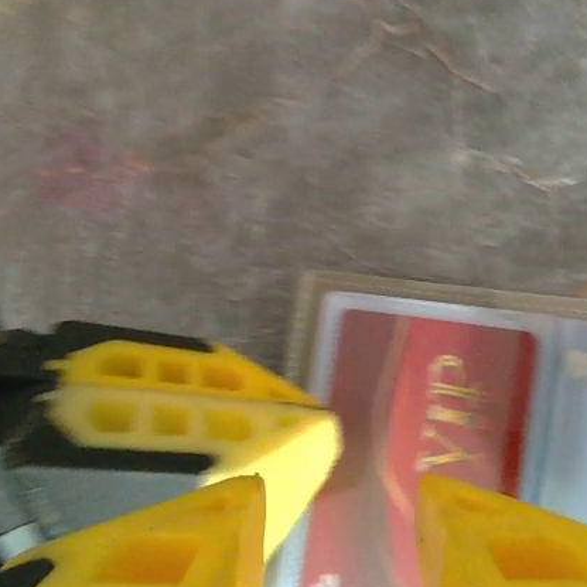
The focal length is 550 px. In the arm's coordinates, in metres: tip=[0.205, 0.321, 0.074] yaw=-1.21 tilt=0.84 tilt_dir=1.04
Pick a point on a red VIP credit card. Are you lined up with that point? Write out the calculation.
Red VIP credit card: at (430, 393)
Spot straight below the gripper: (461, 465)
Offset right in the picture ≈ -0.009 m
Offset up in the picture ≈ 0.017 m
Picture right, in the arm's axes = (cos(yaw), sin(yaw)) = (cos(-1.21), sin(-1.21)) = (0.353, -0.936)
Picture up, in the arm's axes = (-sin(yaw), cos(yaw)) = (0.936, 0.353)
Move = offset right × picture right + offset up × picture up = -0.009 × (0.353, -0.936) + 0.017 × (0.936, 0.353) = (0.013, 0.014) m
Goal = tip + move = (0.205, 0.321) + (0.013, 0.014) = (0.218, 0.335) m
Length of the move = √(0.013² + 0.014²) = 0.019 m
Lined up (within 0.02 m)? 0.019 < 0.02, so yes
